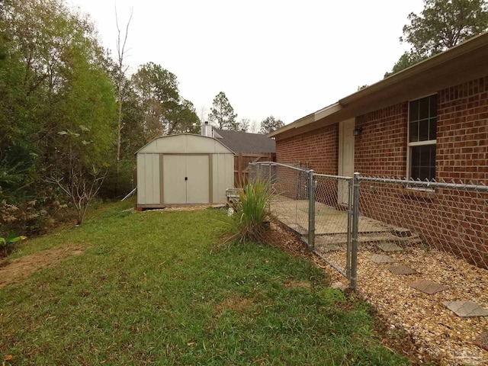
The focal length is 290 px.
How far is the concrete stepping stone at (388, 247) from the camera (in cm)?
419.1
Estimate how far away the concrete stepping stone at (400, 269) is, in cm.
344.3
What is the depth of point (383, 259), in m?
3.820
